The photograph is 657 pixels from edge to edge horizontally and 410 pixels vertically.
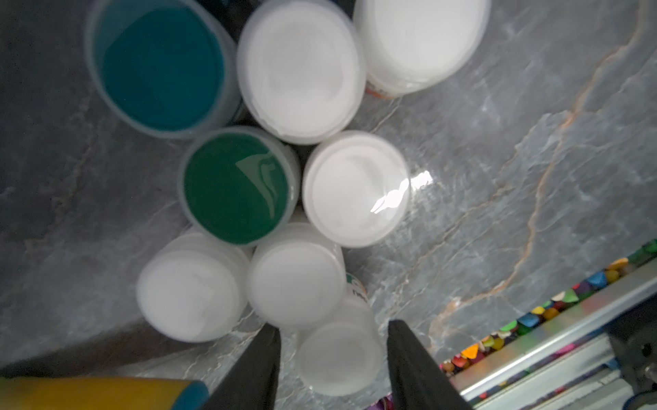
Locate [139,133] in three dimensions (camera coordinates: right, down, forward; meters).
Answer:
(-0.075, -0.025, 0.090)

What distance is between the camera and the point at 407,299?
0.396 ft

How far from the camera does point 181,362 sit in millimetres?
121

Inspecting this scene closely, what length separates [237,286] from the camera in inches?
2.98

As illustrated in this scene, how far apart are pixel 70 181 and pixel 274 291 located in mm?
95

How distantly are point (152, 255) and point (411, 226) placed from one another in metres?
0.119

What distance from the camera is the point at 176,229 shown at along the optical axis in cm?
10.1

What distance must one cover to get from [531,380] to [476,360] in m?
0.032

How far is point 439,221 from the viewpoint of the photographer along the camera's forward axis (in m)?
0.110

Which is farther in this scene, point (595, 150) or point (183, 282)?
point (595, 150)

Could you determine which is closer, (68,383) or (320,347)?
(320,347)

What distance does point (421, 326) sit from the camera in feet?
0.414

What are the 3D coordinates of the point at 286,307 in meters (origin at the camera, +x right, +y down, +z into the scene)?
(-0.015, 0.033, 0.077)

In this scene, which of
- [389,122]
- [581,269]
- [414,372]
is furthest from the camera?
[581,269]

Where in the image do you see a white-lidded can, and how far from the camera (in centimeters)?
[340, 358], 8.3 centimeters

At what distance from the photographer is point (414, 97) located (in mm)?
94

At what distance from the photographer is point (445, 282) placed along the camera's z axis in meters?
0.120

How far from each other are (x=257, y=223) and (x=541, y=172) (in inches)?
4.99
